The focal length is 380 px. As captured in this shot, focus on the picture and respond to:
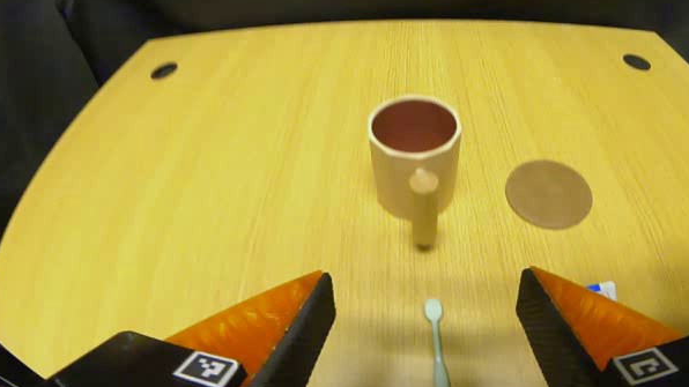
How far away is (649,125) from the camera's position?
1.149 ft

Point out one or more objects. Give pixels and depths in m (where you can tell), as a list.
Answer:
- pale green toothbrush (442, 384): 0.236 m
- beige cup (414, 156)
- round brown coaster (548, 194): 0.323 m
- wooden table (247, 170): 0.408 m

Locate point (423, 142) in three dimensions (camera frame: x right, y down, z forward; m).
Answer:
(0.072, -0.053, 0.330)

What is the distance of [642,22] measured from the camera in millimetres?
450

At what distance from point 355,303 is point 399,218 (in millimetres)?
99

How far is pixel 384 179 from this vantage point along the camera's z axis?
0.31 m

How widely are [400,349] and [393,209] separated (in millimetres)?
141

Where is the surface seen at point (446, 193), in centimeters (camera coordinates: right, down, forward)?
(8.9, 0.1, 31.4)

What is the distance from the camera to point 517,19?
1.718 feet

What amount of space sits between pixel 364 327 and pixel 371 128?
0.18 m

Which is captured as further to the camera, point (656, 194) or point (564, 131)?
point (564, 131)

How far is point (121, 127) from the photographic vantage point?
1.627ft

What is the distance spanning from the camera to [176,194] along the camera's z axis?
0.40 metres

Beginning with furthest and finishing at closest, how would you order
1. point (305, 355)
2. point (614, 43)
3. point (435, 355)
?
point (614, 43) > point (435, 355) > point (305, 355)

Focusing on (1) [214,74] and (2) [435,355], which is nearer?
(2) [435,355]

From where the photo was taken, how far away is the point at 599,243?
0.914ft

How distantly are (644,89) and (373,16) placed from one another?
46.9cm

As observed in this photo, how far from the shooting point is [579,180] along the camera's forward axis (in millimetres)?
325
